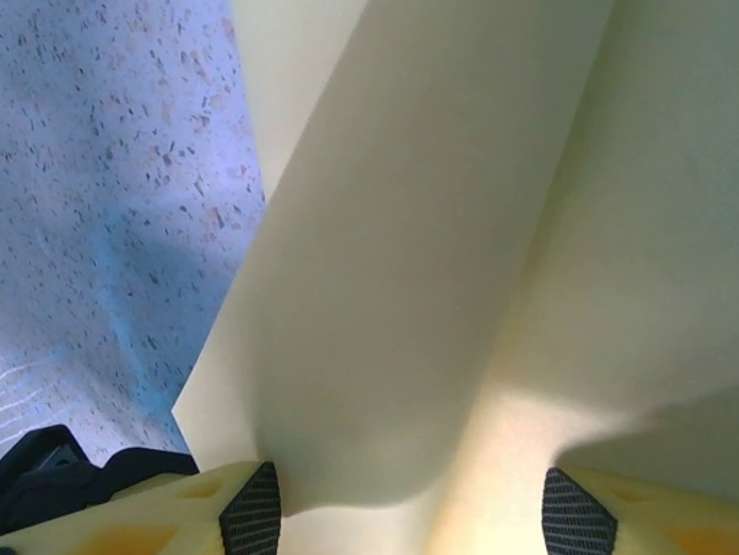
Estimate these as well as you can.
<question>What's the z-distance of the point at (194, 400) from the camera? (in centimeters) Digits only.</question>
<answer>10.3</answer>
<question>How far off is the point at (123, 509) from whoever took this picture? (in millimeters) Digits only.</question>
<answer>75</answer>
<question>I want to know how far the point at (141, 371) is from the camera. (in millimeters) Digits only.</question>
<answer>194</answer>
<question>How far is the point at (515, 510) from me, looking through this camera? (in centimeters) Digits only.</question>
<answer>9.5</answer>
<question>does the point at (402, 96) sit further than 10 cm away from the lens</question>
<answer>No.</answer>
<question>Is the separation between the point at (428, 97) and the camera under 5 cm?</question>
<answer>No.</answer>
